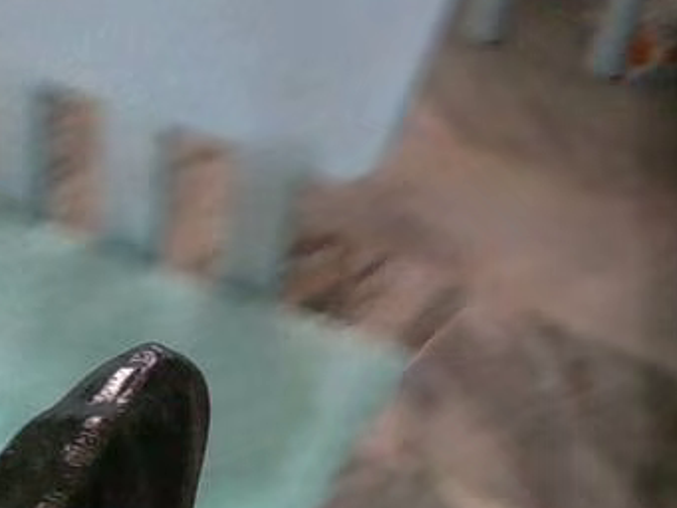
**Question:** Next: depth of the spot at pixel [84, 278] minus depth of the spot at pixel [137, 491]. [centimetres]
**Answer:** around 42.3 cm

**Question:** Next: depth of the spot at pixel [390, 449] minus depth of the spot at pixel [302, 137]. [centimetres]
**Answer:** around 40.3 cm

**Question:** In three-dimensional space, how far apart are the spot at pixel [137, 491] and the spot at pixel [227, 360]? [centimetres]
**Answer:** around 40.0 cm

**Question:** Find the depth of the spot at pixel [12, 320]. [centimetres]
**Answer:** around 47.4 cm

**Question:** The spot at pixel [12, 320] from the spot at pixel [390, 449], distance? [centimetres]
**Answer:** around 49.1 cm

